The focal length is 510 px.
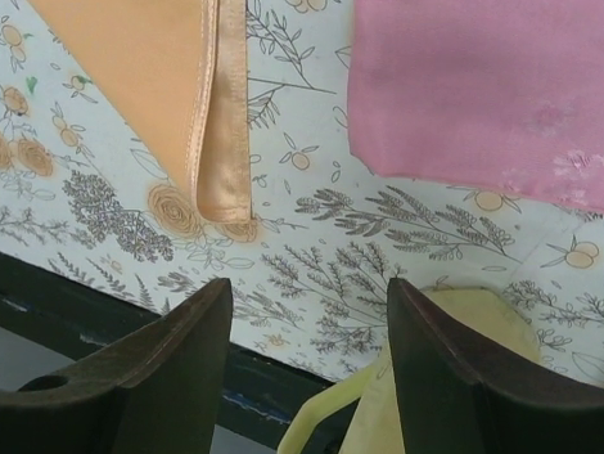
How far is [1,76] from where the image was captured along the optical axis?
29.5 cm

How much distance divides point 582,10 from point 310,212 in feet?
0.490

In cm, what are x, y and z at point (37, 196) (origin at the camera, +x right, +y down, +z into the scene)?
(-18.4, -2.2, 35.3)

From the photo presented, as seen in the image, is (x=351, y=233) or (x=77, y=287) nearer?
(x=351, y=233)

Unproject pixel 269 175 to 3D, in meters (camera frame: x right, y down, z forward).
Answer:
(-0.017, -0.026, 0.260)

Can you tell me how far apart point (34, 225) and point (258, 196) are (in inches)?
8.12

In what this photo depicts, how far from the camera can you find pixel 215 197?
275mm

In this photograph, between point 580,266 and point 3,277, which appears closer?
point 580,266

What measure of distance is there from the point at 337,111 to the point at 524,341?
137 millimetres

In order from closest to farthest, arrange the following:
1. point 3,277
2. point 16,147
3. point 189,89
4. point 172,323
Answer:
point 172,323 → point 189,89 → point 16,147 → point 3,277

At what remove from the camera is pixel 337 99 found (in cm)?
22.0

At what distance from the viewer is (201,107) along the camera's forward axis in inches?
9.39

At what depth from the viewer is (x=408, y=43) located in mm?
184

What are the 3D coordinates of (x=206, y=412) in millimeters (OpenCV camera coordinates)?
(-22, 42, 114)

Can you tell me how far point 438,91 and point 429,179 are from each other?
1.41 inches

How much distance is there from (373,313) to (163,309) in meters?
0.168

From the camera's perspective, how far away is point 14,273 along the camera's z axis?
440 mm

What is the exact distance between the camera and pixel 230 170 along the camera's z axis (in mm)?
264

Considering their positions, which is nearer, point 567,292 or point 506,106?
point 506,106

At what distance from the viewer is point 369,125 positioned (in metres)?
0.205

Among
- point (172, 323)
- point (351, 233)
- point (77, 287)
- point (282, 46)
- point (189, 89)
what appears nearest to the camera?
point (172, 323)

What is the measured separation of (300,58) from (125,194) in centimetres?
15.7

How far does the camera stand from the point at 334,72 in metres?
0.212
